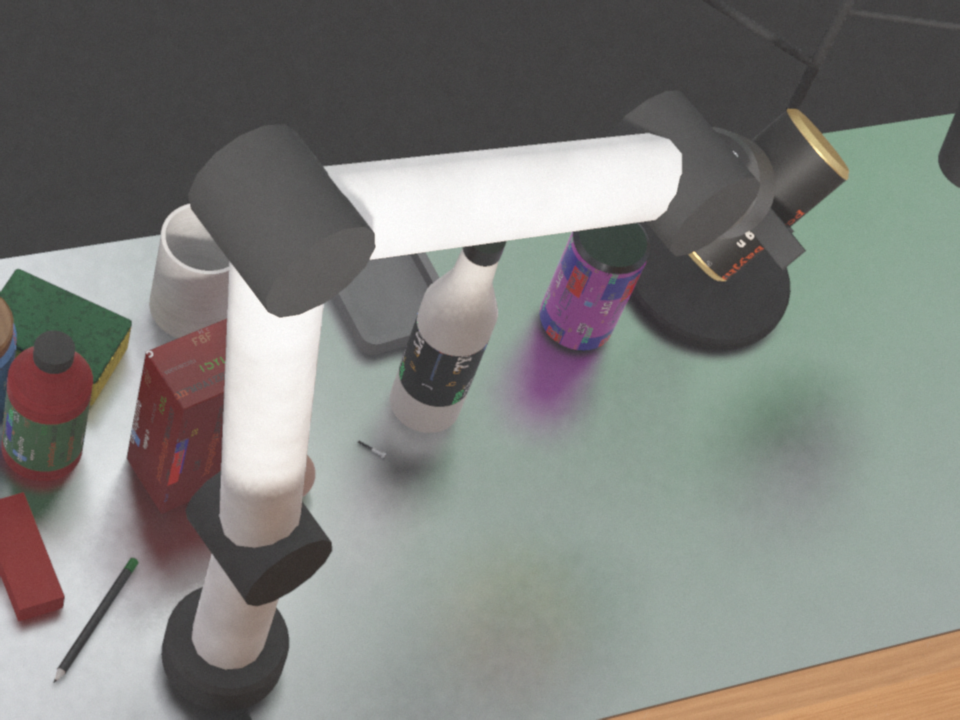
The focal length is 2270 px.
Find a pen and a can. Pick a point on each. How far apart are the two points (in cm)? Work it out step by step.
Pen: at (96, 618), depth ≈ 169.9 cm
Can: at (593, 284), depth ≈ 186.4 cm
Offset across the image ≈ 45.8 cm
Depth offset = 186.4 - 169.9 = 16.5 cm
Distance = √(offset across the image² + depth offset²) = √(45.8² + 16.5²) = 48.7 cm
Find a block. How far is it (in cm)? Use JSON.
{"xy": [26, 562], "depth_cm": 170.0}
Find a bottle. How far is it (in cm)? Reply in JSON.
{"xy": [46, 408], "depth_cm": 168.0}
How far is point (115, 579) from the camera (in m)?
1.729
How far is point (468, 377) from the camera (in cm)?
181.1
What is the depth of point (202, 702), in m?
1.677
